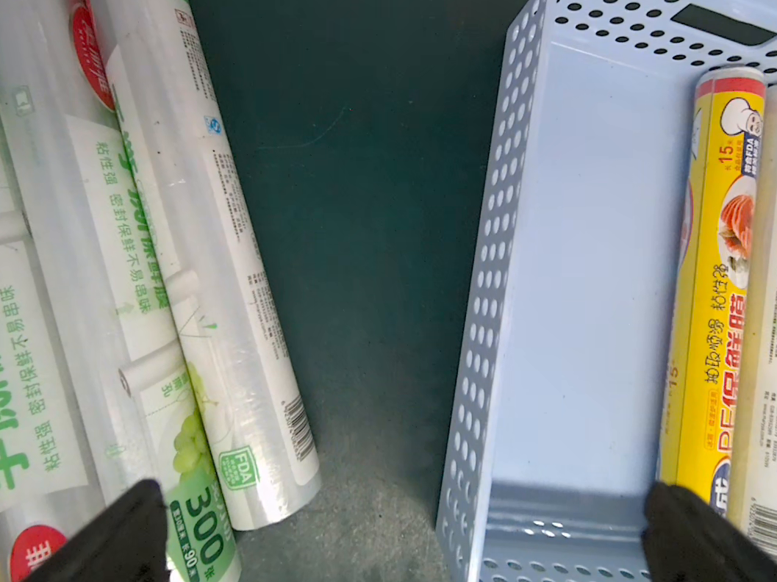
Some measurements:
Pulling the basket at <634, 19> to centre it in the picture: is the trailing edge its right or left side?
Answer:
right
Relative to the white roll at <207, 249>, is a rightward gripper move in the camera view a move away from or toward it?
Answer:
away from
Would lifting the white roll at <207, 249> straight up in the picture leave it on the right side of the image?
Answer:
no
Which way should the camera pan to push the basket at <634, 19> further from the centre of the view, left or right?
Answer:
left
